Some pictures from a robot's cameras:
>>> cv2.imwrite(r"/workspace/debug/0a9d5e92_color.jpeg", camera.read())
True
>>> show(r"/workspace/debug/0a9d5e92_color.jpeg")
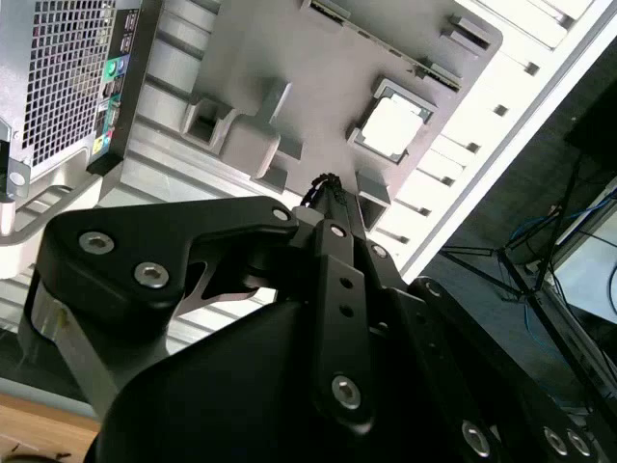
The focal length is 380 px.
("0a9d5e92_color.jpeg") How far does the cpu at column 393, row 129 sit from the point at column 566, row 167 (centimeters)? 119.4
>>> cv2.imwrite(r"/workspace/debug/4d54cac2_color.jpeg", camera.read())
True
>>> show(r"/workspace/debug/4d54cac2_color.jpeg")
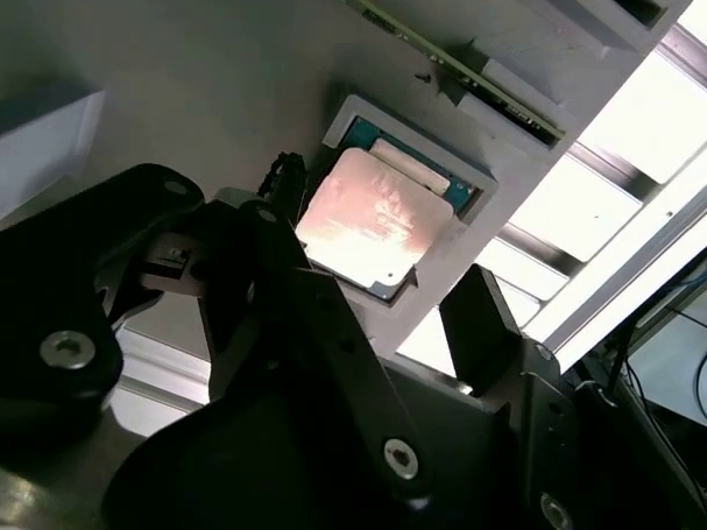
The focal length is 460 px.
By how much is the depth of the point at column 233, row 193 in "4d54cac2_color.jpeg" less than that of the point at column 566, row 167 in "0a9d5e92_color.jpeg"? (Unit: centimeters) 111.7
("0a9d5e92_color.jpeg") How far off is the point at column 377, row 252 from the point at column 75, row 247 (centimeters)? 8.7
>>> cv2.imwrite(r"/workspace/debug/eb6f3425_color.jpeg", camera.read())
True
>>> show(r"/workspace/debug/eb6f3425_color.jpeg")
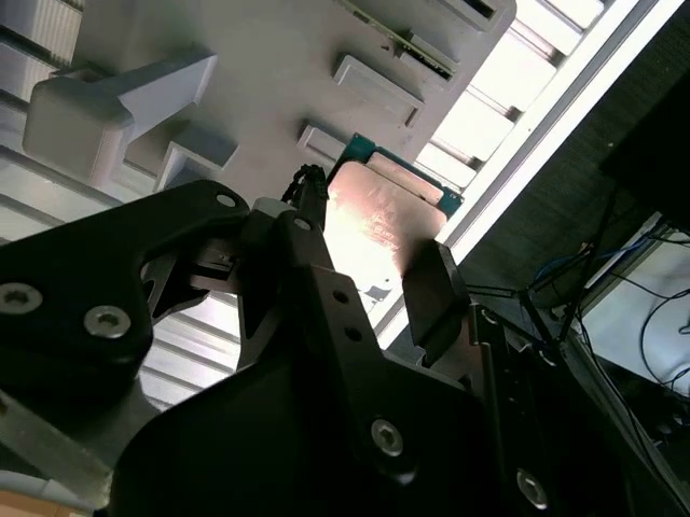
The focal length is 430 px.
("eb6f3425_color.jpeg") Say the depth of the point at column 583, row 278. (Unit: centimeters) 110.4
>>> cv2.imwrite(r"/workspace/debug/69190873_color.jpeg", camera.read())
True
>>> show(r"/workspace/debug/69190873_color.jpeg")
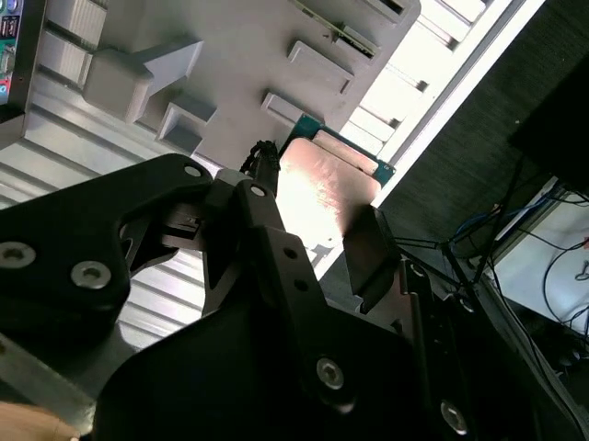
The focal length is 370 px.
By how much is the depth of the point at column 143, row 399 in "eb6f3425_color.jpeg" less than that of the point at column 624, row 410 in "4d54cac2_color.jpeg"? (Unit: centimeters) 3.7
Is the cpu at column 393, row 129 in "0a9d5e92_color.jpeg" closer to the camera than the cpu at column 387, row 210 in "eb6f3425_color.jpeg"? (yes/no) No
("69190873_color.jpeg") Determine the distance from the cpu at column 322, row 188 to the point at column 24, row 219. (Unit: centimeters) 10.3
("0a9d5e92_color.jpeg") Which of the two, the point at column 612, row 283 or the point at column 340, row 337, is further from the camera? point at column 612, row 283
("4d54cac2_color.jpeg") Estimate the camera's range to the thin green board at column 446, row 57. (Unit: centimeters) 12.4
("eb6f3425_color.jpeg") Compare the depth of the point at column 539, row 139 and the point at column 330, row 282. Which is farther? point at column 539, row 139
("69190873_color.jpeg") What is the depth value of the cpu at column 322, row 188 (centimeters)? 14.9
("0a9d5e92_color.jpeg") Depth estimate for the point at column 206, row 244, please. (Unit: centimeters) 9.5
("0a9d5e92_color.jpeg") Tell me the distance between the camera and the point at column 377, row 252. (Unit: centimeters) 12.7
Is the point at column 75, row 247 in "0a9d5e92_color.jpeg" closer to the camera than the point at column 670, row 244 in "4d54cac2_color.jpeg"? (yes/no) Yes
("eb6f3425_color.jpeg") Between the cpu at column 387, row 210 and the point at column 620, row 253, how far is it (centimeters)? 109.7
